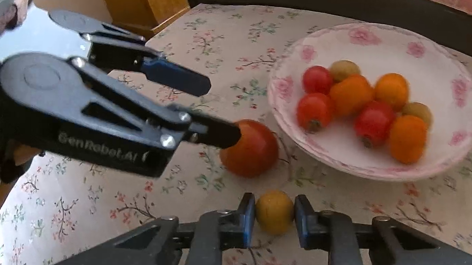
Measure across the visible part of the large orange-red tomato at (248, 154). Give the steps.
True size ≈ 4.2 cm
Opposite edges: (238, 175), (264, 125)
Size in the image = √((264 − 238)² + (175 − 125)²) = 56 px
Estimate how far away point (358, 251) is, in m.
0.070
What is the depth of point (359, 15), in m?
0.293
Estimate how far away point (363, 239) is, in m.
0.089
